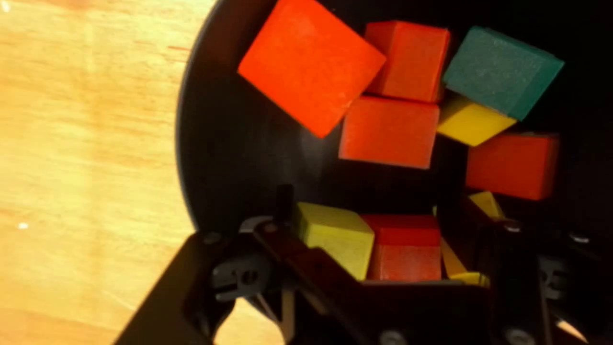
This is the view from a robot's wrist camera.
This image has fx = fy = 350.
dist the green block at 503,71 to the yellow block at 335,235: 86mm
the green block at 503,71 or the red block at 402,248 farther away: the red block
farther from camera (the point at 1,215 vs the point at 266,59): the point at 1,215
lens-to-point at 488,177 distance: 158mm
